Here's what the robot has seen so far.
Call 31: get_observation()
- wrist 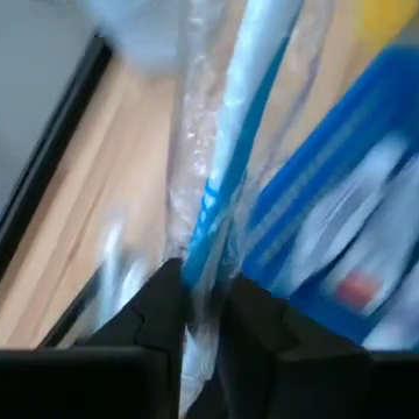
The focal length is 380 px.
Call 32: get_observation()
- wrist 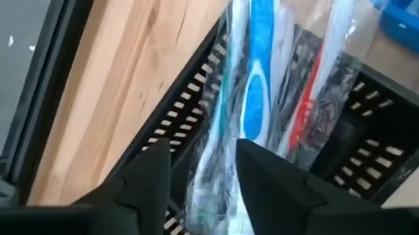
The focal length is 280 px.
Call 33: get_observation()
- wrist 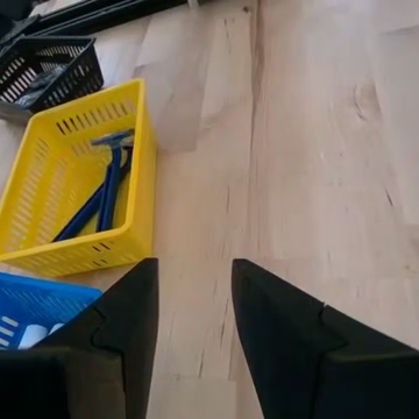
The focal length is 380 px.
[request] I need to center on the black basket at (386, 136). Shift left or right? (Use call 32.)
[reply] Looks like right.
